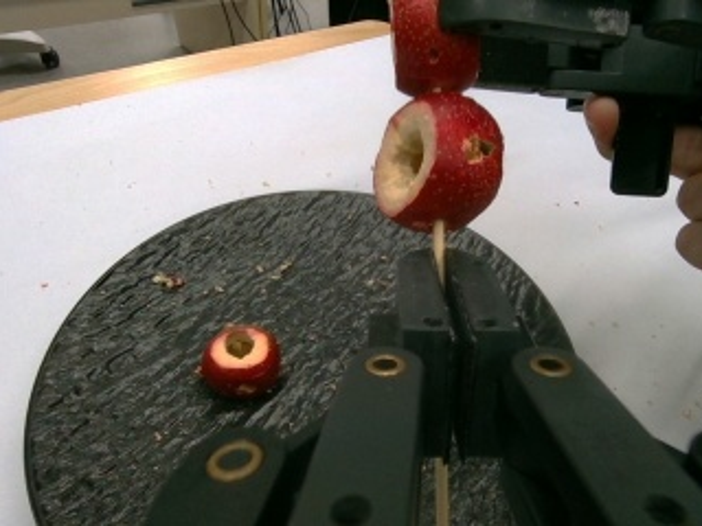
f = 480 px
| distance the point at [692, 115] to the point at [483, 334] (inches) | 4.8 |
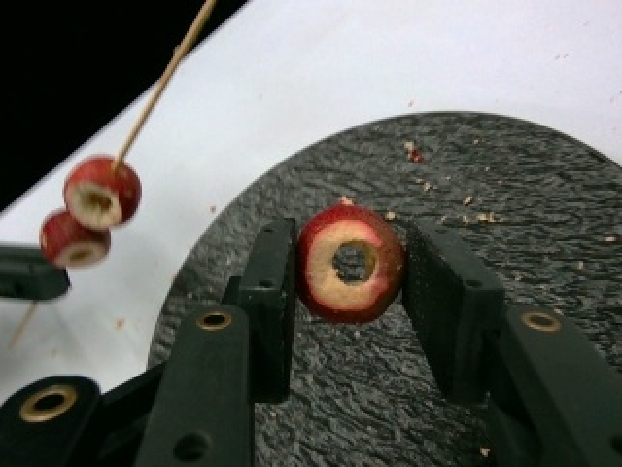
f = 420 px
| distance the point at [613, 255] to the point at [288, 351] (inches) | 4.8 |
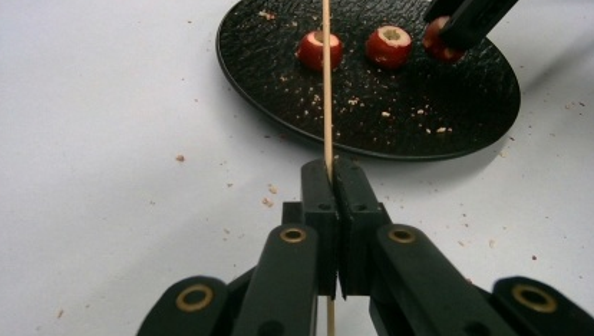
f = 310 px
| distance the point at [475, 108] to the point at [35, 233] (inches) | 9.8 |
